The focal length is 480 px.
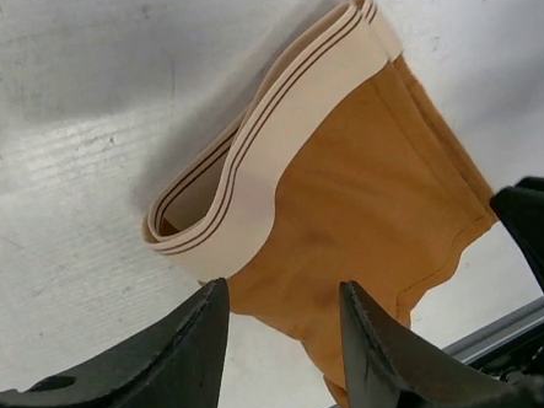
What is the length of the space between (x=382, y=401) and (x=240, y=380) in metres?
0.268

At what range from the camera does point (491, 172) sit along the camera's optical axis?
0.324 meters

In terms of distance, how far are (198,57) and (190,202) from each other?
0.213 feet

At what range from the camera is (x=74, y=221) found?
22.0 cm

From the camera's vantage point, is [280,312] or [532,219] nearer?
[532,219]

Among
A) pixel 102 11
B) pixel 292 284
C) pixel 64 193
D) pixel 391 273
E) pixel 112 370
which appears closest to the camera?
pixel 112 370

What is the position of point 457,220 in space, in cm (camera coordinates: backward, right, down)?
(-31.1, 12.2, 1.1)

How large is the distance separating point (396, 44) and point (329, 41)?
4.4 cm

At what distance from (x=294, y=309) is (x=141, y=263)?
0.295ft

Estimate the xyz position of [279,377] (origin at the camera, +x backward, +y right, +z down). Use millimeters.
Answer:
(-336, 5, 123)

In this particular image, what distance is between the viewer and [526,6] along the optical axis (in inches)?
10.50

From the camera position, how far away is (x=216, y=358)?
0.125 meters

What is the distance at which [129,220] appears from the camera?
231mm

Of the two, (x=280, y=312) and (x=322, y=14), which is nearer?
(x=322, y=14)

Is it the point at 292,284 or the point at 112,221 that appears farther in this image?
the point at 292,284

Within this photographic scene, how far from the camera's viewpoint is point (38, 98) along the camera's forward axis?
19.1cm

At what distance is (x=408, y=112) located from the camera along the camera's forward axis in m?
0.254

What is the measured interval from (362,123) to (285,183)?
2.00 inches

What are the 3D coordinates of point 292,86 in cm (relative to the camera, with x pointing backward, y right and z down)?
(-20.9, 0.9, -5.0)

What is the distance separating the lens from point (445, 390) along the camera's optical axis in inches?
2.56

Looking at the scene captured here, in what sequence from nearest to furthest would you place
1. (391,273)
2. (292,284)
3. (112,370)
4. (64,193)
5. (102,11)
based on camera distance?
(112,370) → (102,11) → (64,193) → (292,284) → (391,273)

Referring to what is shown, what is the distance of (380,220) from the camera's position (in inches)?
11.28

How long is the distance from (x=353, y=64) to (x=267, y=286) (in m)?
0.123
